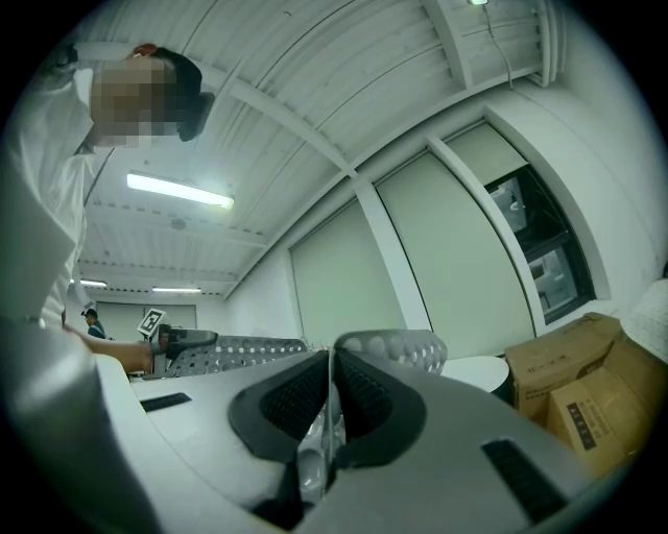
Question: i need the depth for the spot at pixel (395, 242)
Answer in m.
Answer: Depth: 1.357 meters.

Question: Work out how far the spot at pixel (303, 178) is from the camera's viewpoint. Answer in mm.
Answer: 1858 millimeters, roughly.

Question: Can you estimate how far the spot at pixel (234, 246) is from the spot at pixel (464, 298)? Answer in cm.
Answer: Around 346.5 centimeters.

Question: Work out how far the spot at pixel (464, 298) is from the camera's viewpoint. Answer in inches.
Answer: The camera is 40.7 inches from the spot at pixel (464, 298).

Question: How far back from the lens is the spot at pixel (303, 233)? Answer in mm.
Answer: It's about 2324 millimeters away.

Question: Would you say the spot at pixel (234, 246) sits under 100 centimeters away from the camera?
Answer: No

